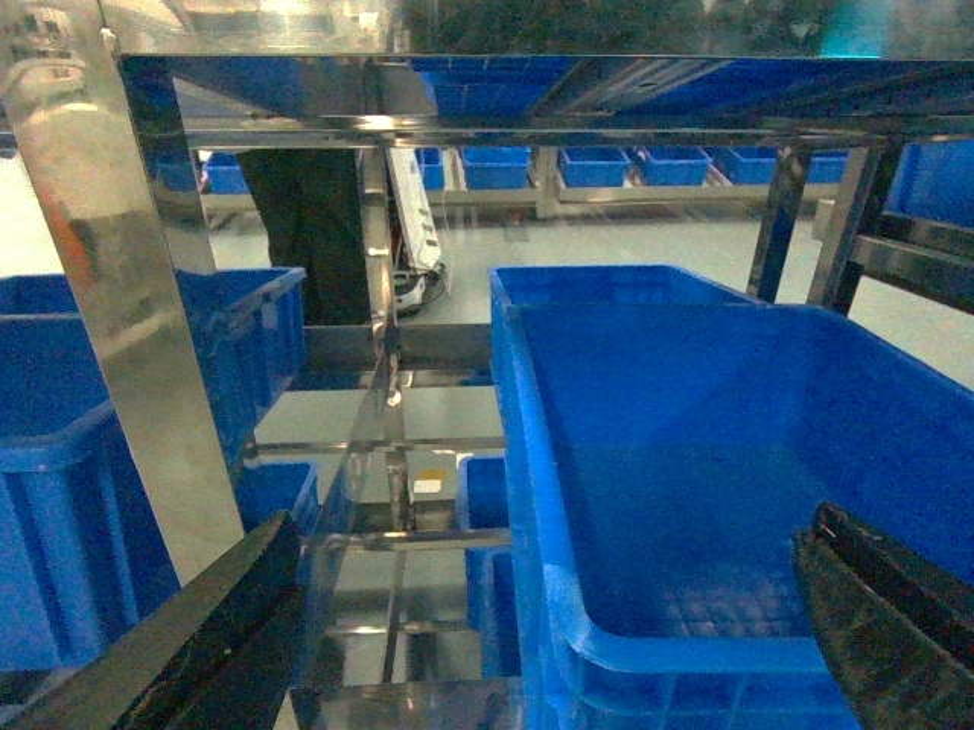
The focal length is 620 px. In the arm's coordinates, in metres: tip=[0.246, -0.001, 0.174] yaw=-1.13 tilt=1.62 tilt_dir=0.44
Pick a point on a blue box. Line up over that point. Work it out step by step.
Blue box: pixel (85, 569)
Where the gripper would land: below the picture
Offset right in the picture ≈ -0.259 m
Offset up in the picture ≈ 0.204 m
Picture right, in the arm's axes = (cos(yaw), sin(yaw)) = (cos(-1.13), sin(-1.13)) = (0.427, -0.904)
Picture up, in the arm's axes = (-sin(yaw), cos(yaw)) = (0.904, 0.427)
Move = offset right × picture right + offset up × picture up = -0.259 × (0.427, -0.904) + 0.204 × (0.904, 0.427) = (0.074, 0.321) m
Goal = tip + move = (0.246, -0.001) + (0.074, 0.321) = (0.320, 0.320) m
Distance to move = √(0.074² + 0.321²) = 0.329 m
Lined up before the move (within 0.02 m)? 0.329 ≥ 0.02, so no
